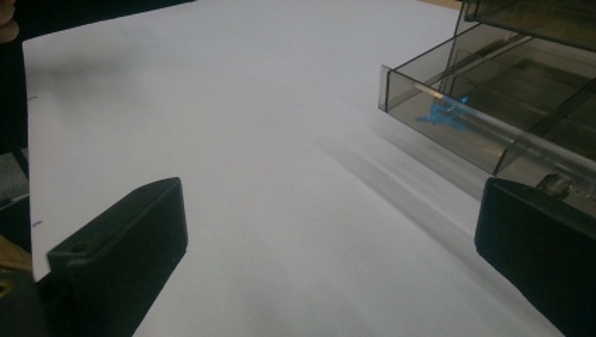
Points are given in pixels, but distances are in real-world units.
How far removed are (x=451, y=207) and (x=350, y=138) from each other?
3.34 inches

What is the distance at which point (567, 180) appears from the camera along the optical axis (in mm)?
123

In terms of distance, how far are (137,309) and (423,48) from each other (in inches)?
13.89

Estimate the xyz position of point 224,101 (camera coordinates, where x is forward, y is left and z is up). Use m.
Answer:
(0.282, 0.068, 0.061)

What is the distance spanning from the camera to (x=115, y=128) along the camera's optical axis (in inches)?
10.32

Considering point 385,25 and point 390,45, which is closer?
point 390,45

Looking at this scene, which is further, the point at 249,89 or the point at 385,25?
the point at 385,25

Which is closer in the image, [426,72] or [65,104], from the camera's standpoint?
[426,72]

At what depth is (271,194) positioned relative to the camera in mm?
195

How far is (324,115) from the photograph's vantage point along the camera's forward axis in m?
0.25

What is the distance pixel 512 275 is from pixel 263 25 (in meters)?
0.42

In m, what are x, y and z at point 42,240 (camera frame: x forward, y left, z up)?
(0.180, 0.151, -0.043)

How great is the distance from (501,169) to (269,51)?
28.4cm

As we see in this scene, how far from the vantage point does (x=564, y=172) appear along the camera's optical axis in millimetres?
123

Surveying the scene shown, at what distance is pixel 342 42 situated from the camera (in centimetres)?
35.7

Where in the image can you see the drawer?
[494,114]

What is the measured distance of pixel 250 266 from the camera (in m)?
0.16

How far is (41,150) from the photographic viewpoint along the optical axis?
0.24 m
